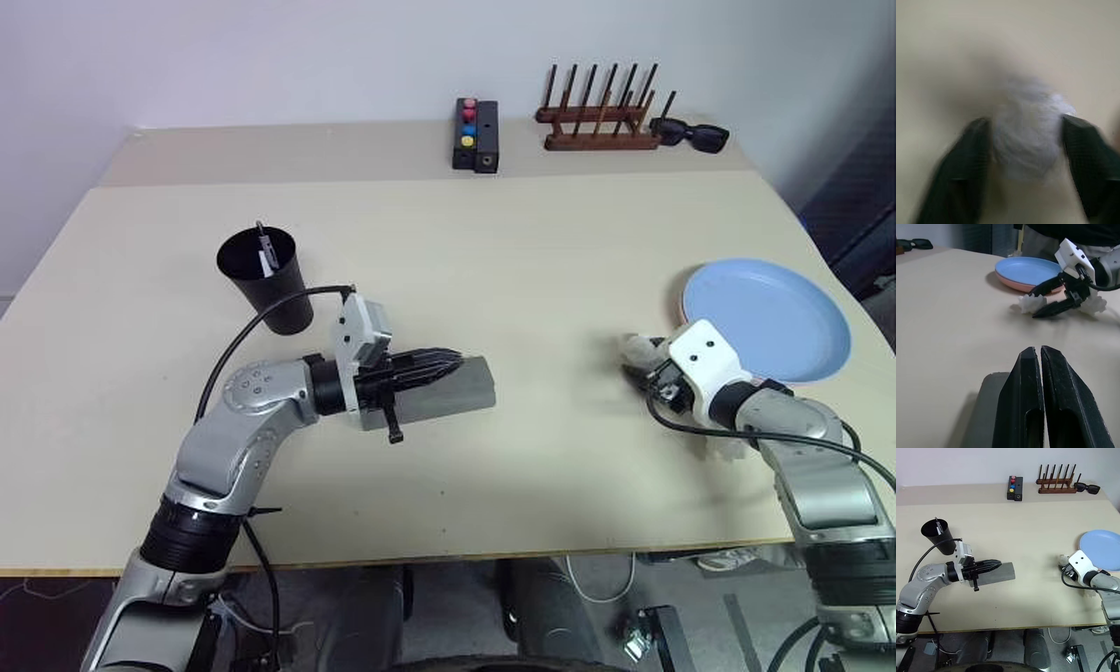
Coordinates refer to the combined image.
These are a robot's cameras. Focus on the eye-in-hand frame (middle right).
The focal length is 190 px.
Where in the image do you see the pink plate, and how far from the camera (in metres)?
(1010, 283), 0.403 metres

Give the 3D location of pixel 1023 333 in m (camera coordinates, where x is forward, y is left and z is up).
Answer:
(0.289, -0.025, 0.005)

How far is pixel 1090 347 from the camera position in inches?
10.63

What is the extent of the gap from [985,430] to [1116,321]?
320 mm

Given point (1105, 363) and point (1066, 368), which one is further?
point (1105, 363)

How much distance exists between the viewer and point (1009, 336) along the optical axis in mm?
280

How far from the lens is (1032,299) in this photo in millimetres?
327

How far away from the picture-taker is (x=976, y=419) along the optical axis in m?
0.145

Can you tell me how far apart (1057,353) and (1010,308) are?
274 mm

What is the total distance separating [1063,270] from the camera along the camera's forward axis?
0.280 meters

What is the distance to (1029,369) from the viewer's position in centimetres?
7.2

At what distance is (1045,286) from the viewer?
334 millimetres

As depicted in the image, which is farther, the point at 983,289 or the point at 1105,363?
the point at 983,289

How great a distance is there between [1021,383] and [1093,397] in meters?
0.026

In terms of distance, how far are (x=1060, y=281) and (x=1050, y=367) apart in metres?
0.279

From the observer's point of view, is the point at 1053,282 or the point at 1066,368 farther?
the point at 1053,282

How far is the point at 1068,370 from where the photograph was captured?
0.071m

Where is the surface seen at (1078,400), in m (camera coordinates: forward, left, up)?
(0.059, -0.023, -0.021)
